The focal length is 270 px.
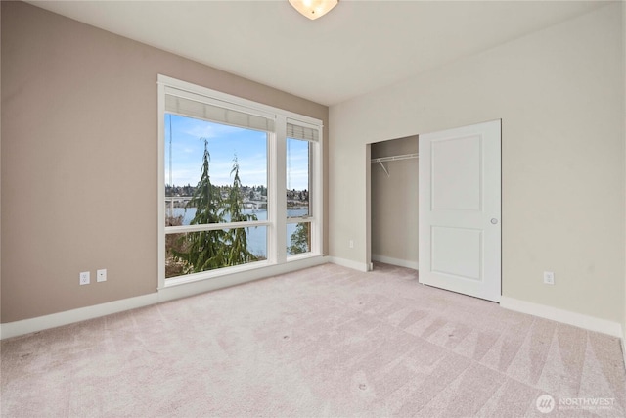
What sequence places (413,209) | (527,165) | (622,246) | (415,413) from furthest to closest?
(413,209)
(527,165)
(622,246)
(415,413)

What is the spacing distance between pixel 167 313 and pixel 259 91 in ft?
10.0

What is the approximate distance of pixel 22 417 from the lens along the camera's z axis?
4.69 feet

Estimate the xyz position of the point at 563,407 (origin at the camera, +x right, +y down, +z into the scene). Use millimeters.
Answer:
(1387, 1097, 1504)

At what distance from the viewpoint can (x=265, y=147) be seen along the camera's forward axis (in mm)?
4141

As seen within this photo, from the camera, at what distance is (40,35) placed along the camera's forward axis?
7.79 ft

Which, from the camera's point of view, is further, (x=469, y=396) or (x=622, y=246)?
(x=622, y=246)

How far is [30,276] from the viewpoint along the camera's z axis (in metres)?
2.35

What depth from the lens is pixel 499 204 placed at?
9.64ft

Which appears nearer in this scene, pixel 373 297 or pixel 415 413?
pixel 415 413

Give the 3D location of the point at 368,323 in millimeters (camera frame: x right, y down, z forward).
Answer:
(511, 1058, 2516)

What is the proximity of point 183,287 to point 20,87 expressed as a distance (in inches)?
92.1

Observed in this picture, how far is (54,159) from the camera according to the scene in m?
2.44

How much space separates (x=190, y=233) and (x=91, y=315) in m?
1.26

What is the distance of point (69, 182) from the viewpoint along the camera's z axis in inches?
99.0

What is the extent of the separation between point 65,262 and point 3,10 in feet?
7.07

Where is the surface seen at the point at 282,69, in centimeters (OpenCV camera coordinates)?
(-40, -178, 350)

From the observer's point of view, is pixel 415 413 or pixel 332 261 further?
pixel 332 261

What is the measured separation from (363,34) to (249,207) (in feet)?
8.45

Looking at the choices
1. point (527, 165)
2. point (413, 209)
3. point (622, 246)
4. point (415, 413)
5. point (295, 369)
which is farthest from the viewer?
point (413, 209)

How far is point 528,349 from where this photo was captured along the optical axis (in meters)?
2.07

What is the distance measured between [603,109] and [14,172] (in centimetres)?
504

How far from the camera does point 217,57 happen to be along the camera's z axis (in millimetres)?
3193
